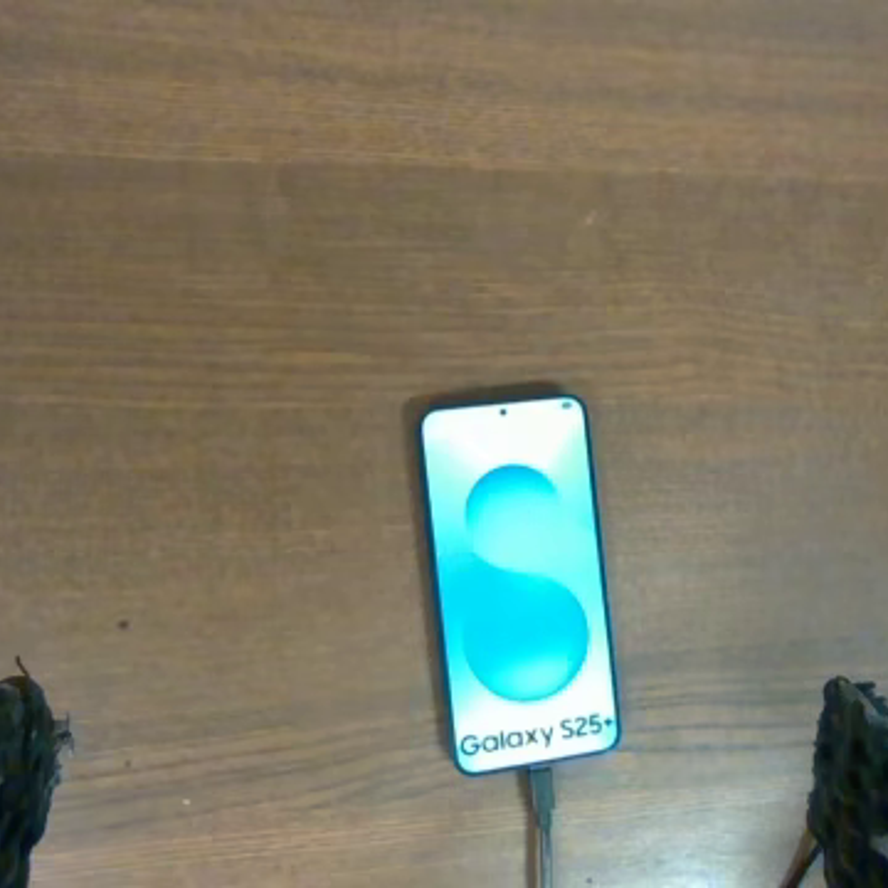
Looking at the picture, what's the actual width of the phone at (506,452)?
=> 7.4 cm
